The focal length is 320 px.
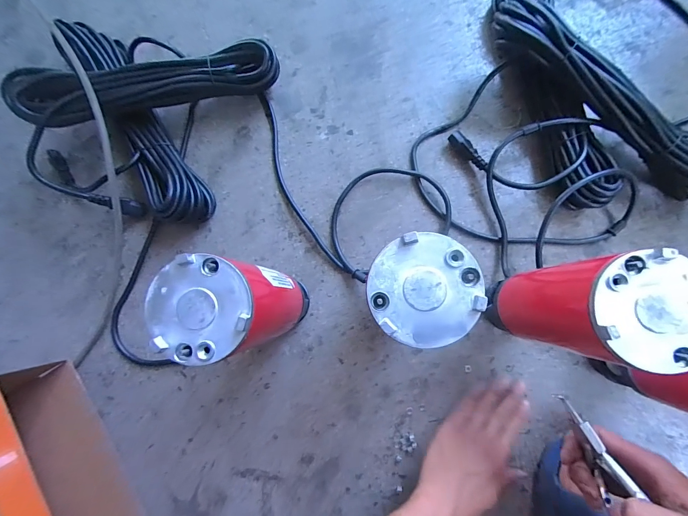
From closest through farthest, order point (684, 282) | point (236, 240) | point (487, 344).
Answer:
point (684, 282), point (487, 344), point (236, 240)

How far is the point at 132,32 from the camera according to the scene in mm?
533

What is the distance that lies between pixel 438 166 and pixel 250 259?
11.88 inches

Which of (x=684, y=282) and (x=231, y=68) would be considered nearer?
(x=684, y=282)

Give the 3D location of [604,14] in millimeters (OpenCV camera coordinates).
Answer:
(385, -360, 472)

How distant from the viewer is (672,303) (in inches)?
7.66

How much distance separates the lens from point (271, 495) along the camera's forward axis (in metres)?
0.427

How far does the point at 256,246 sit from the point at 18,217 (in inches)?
14.82

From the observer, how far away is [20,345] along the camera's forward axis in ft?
1.568

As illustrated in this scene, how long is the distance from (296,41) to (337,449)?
60.1cm

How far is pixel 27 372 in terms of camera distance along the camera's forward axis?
16.18 inches

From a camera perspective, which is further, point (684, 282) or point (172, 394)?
point (172, 394)

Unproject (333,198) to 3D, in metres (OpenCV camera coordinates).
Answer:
(-0.015, -0.087, 0.470)

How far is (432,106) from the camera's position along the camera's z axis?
473 mm

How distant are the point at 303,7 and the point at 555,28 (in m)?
0.364

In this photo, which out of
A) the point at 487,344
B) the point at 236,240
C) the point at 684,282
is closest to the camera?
the point at 684,282

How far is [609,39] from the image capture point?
0.467 m

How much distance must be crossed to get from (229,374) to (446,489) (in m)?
0.303

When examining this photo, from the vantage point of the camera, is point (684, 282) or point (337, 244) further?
point (337, 244)

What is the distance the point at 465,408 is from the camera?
1.306 feet

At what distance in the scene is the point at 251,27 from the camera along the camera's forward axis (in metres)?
0.521

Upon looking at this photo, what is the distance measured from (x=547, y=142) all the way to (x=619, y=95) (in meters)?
0.083

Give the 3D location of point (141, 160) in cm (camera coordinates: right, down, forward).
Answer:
(-28.8, -13.9, 46.4)
